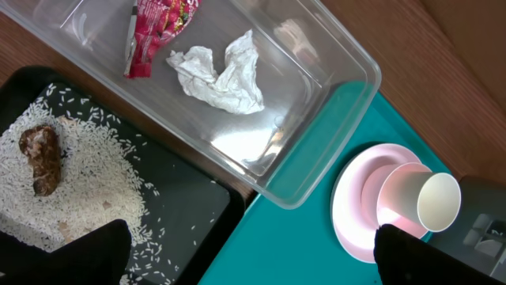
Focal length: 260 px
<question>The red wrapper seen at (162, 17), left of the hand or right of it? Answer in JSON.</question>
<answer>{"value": "left"}</answer>
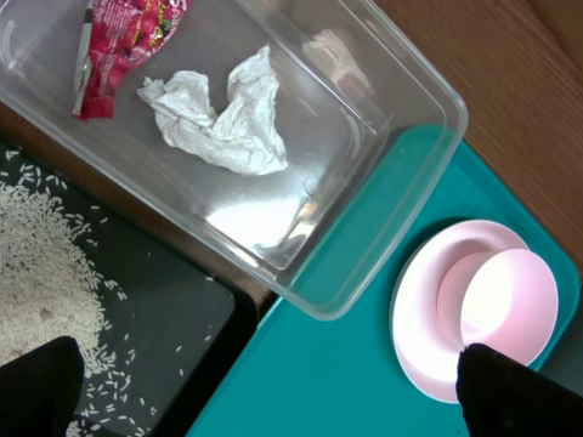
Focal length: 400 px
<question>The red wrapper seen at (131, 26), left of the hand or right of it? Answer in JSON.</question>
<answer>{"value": "left"}</answer>
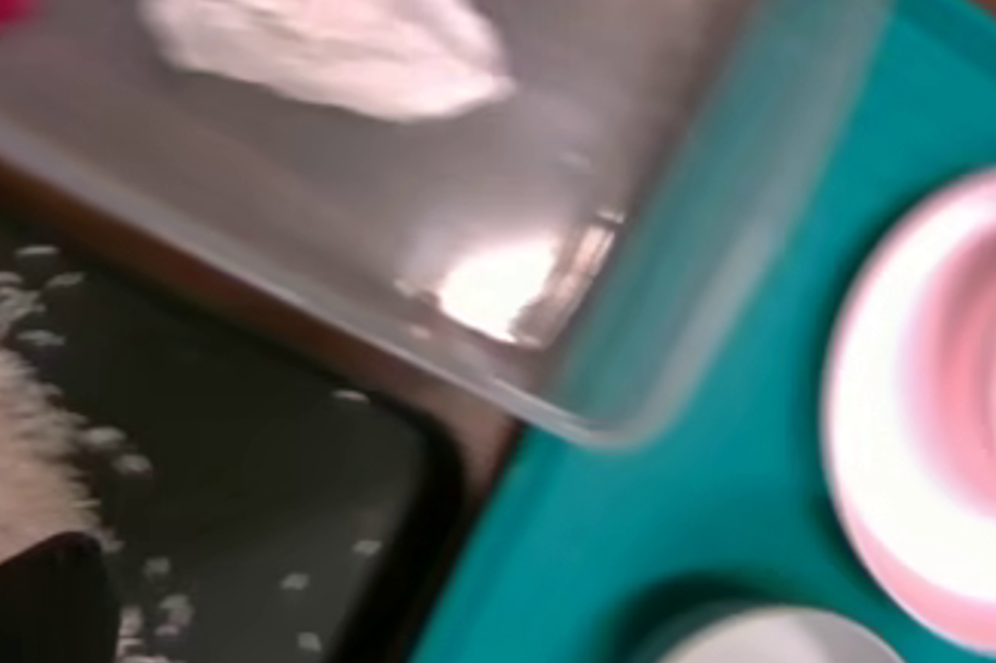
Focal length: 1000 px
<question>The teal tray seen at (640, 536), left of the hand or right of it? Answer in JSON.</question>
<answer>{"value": "right"}</answer>
